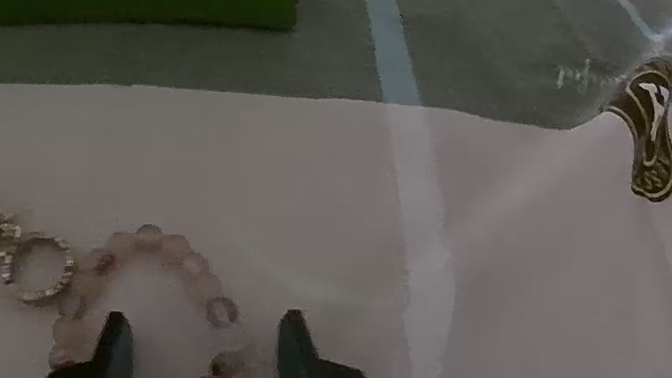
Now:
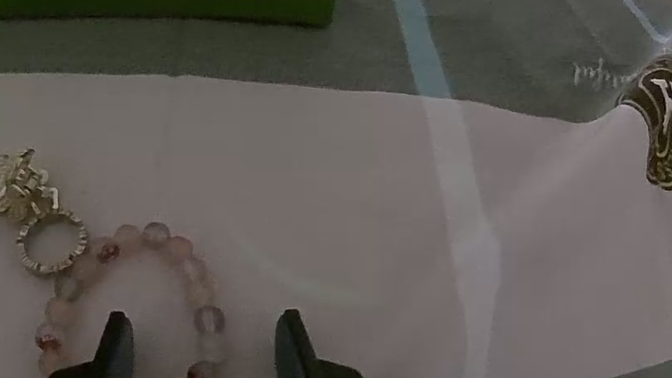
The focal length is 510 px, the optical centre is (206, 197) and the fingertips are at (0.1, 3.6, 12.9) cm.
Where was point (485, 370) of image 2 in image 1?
out of view
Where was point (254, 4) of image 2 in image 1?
[212, 7]
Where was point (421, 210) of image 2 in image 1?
[375, 226]
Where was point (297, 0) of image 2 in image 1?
[256, 2]
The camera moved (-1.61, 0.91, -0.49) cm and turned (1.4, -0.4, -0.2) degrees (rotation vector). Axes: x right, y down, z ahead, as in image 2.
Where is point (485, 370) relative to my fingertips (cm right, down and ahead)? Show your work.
In image 1: out of view, so can't triangulate
Depth ≈ 12.1 cm
Right of the camera ≈ 7.8 cm
Down from the camera ≈ 4.8 cm
Offset = (right, down, depth) − fingertips = (7.8, 4.8, 12.1) − (0.1, 3.6, 12.9) = (7.7, 1.2, -0.8) cm
Would the fingertips close on that exact spot? no
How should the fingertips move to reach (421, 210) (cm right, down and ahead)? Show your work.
In image 1: (375, 226)
Lens distortion: too large to triangulate
Depth ≈ 15.3 cm
Right of the camera ≈ 6.9 cm
Down from the camera ≈ 0.4 cm
Offset = (right, down, depth) − fingertips = (6.9, 0.4, 15.3) − (0.1, 3.6, 12.9) = (6.8, -3.2, 2.4) cm
Would the fingertips close on that exact spot? no
